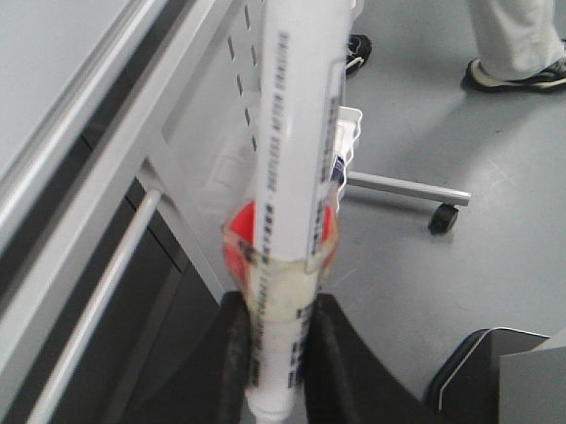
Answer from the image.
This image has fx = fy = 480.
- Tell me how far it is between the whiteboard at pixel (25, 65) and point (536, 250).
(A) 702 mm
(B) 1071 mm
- B
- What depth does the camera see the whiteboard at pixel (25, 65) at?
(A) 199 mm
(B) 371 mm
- A
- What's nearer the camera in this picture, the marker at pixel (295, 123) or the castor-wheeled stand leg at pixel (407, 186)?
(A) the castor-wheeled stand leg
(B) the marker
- B
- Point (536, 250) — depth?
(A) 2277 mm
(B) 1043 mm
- B
